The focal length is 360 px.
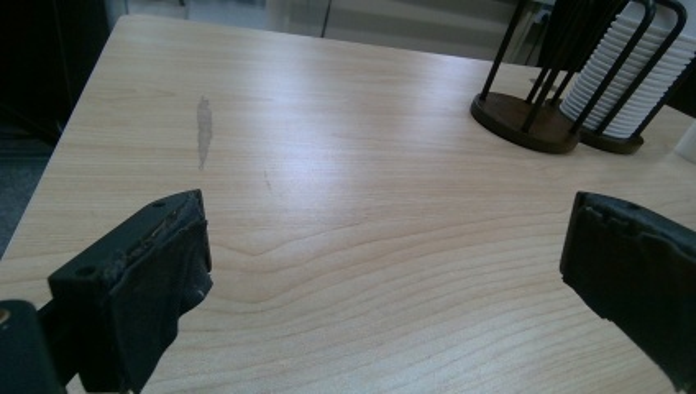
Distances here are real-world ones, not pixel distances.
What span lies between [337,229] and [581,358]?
0.124m

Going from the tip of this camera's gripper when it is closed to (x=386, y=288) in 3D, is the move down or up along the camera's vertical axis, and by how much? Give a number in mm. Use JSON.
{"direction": "down", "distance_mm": 34}

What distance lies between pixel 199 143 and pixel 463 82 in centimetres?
33.9

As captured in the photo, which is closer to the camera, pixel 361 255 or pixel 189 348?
pixel 189 348

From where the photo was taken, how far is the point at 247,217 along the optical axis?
0.581 feet

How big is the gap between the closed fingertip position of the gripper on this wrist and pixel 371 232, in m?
0.076

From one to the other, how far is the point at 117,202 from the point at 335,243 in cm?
10.5

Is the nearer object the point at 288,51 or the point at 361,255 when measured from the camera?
the point at 361,255

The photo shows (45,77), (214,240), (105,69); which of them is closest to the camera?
(214,240)

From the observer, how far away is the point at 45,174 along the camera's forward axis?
171 millimetres

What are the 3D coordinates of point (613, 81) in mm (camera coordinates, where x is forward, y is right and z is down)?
(341, 256, -112)

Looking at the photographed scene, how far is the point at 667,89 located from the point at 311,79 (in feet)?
1.116

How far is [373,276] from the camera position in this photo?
165mm

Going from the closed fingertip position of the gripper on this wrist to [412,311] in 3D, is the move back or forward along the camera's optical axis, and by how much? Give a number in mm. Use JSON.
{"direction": "forward", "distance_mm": 41}

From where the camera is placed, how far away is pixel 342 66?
1.268ft

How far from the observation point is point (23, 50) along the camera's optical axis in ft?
3.153

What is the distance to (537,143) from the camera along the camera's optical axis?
0.318 meters

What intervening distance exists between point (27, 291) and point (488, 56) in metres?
2.050

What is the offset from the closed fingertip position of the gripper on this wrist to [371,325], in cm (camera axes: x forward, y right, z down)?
(3.1, 0.0, 4.5)

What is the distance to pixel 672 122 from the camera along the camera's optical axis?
1.702 ft

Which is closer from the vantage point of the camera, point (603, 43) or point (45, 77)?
point (603, 43)

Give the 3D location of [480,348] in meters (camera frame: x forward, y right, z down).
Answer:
(0.147, 0.055, 0.063)

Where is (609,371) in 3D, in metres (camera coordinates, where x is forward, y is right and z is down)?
(0.151, 0.112, 0.075)

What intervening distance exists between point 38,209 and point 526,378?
217 mm

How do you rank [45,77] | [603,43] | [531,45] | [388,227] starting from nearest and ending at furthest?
[388,227], [603,43], [45,77], [531,45]

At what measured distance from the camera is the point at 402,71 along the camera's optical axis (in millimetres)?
420

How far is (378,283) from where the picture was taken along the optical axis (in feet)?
0.534
